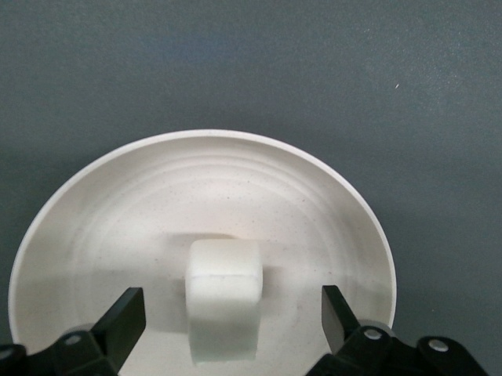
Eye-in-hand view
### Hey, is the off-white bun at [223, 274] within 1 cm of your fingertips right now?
No.

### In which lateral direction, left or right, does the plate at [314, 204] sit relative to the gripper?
right

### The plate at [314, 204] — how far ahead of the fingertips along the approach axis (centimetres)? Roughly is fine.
1

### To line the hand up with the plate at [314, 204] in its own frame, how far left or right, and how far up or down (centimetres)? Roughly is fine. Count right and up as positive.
(4, 5)

